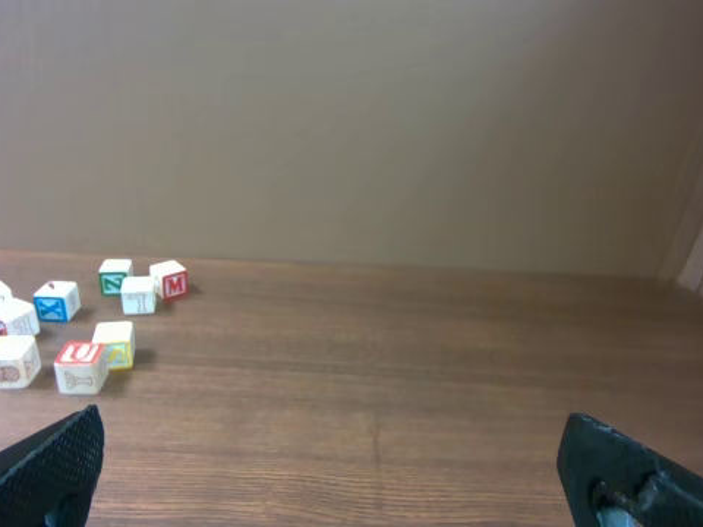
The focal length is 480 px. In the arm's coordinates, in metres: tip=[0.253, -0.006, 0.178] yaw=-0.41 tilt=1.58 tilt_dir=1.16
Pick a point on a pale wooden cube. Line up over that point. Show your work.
Pale wooden cube: at (10, 365)
Where the gripper would land: below the picture
Gap right in the picture ≈ -0.239 m
Gap up in the picture ≈ 0.231 m
Picture right, in the arm's axes = (cos(yaw), sin(yaw)) = (cos(-0.41), sin(-0.41)) = (0.917, -0.399)
Picture up, in the arm's axes = (-sin(yaw), cos(yaw)) = (0.399, 0.917)
Move = gap right · picture right + gap up · picture up = -0.239 · (0.917, -0.399) + 0.231 · (0.399, 0.917) = (-0.127, 0.307) m
Goal = tip + move = (0.253, -0.006) + (-0.127, 0.307) = (0.126, 0.301) m
Length of the move = √((-0.127)² + 0.307²) = 0.332 m
Lined up to begin with (within 0.02 m)? 0.332 ≥ 0.02, so no
